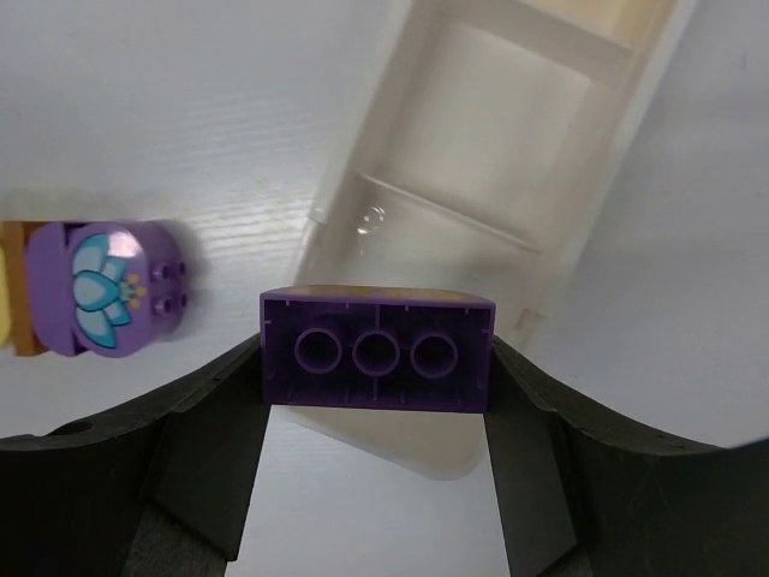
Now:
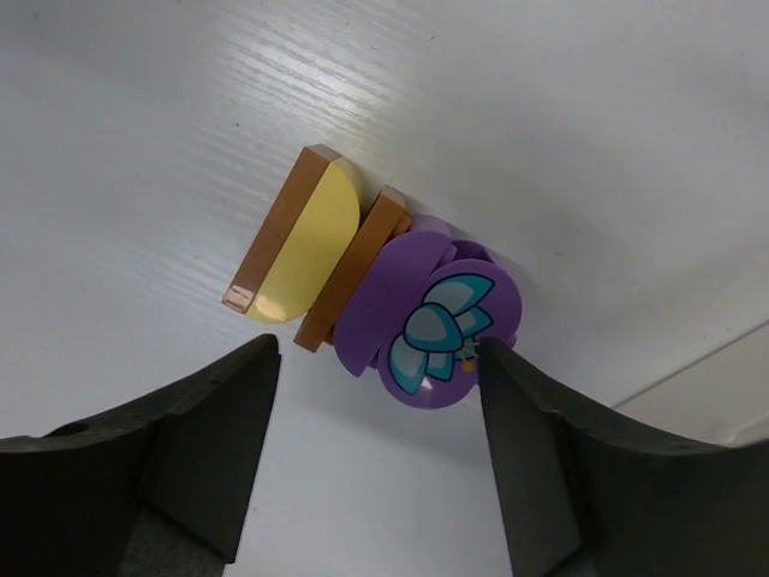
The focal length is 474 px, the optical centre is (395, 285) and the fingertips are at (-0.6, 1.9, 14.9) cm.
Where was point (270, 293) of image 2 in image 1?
out of view
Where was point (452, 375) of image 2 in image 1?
[130, 316]
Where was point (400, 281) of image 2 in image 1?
[51, 271]
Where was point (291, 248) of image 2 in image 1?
out of view
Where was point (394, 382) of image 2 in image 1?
[96, 345]
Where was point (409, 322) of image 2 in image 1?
[75, 295]
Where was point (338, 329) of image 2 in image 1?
[38, 331]
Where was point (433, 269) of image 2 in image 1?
[65, 250]
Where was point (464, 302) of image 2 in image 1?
[98, 258]
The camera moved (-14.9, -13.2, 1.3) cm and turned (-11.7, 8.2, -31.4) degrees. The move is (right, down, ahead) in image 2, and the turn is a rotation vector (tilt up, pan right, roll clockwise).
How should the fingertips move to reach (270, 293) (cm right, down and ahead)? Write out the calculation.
Match in image 1: out of view, so can't triangulate
Estimated depth ≈ 16.6 cm
Right of the camera = (x − centre x) × depth / focal length = (270 − 395) × 16.6 / 474 = -4.4 cm
Down from the camera = (y − centre y) × depth / focal length = (293 − 285) × 16.6 / 474 = 0.3 cm
Offset = (right, down, depth) − fingertips = (-4.4, 0.3, 16.6) − (-0.6, 1.9, 14.9) = (-3.8, -1.6, 1.7) cm
Between the fingers? no
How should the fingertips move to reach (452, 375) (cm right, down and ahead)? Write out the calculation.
Match in image 1: (130, 316)
Lens distortion: small
With the camera's turn undone = (130, 316) rotated by (11.7, -8.2, 31.4) degrees = (77, 38)
Shift in x = 77 − 452 = -375 px
Pixels from centre = 77 − 395 = -318 px
Depth = (focal length × move right − pixels from centre × move ahead) / shift = (474 × (-14.9) − (-318) × 1.3) / (-375) = (-7062.6 − (-413.4)) / (-375) = -6649.2 / (-375) = 17.7 cm
Right of the camera = (x − centre x) × depth / focal length = (452 − 395) × 17.7 / 474 = 2.1 cm
Down from the camera = (y − centre y) × depth / focal length = (375 − 285) × 17.7 / 474 = 3.4 cm
Offset = (right, down, depth) − fingertips = (2.1, 3.4, 17.7) − (-0.6, 1.9, 14.9) = (2.7, 1.5, 2.8) cm
Between the fingers? no
